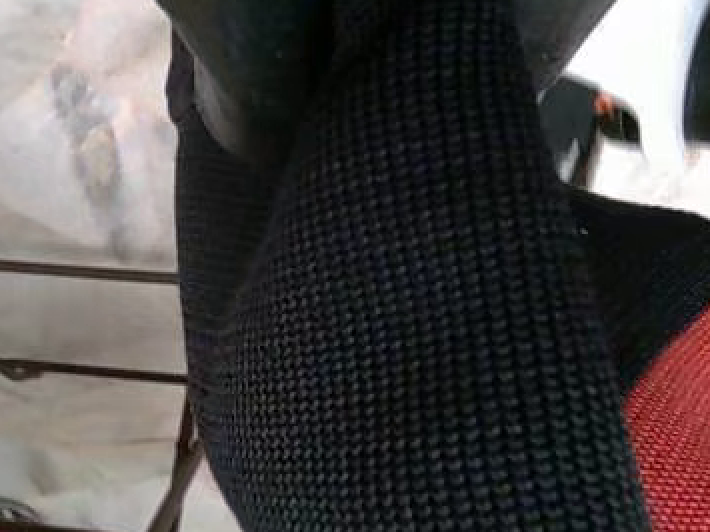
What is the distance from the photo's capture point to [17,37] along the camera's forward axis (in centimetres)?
99.8

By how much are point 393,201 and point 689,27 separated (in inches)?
8.84

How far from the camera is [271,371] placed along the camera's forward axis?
0.208 feet

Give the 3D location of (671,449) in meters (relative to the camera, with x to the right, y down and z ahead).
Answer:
(0.032, 0.019, 0.086)

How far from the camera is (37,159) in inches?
44.98

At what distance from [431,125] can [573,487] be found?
28 millimetres

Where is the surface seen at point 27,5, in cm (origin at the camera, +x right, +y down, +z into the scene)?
(-41.3, -32.9, 96.4)

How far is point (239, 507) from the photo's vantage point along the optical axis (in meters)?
0.068

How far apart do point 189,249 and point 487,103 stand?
0.150ft

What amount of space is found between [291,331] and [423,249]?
0.042 ft

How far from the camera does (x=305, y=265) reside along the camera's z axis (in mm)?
61

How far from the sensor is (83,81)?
104.2 centimetres

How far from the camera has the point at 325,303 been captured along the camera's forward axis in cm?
6.0

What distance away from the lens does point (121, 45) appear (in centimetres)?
100.0

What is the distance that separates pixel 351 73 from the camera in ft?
0.193

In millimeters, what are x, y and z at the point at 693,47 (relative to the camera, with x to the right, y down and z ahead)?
(104, -68, 248)

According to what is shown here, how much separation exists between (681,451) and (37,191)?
1.225m
